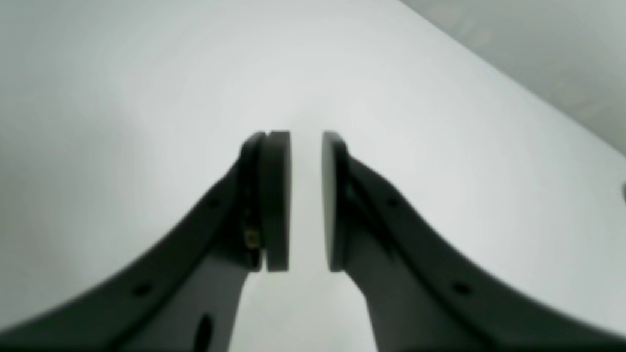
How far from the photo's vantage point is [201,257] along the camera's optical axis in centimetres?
6.6

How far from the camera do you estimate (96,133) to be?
0.257 meters

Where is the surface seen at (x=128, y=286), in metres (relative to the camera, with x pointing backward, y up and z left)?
(-0.057, -0.019, 0.033)

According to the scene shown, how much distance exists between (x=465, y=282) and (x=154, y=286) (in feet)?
0.183

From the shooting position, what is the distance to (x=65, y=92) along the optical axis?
0.260 meters

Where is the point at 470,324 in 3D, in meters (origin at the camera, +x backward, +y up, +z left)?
(-0.051, -0.023, -0.024)

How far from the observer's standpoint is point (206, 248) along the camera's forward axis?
0.069 m

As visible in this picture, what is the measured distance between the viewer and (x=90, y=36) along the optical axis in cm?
28.6

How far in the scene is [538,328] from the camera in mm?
50

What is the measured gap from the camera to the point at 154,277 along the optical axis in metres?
0.060

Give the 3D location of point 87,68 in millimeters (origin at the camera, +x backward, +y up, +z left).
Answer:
(-274, 92, 193)

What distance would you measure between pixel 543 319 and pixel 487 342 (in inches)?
0.47

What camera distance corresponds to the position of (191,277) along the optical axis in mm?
62

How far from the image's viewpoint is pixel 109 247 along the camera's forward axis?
23.0 centimetres
